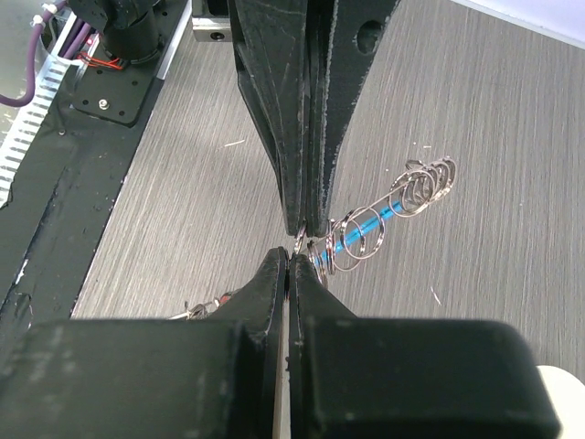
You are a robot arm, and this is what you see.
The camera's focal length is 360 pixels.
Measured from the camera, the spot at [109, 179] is 38 centimeters away.
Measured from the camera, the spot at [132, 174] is 39 centimeters away.
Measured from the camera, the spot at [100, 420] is 3 centimeters away.
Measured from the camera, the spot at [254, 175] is 41 centimeters away.
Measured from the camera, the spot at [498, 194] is 46 centimeters away.
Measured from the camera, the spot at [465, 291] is 42 centimeters away.
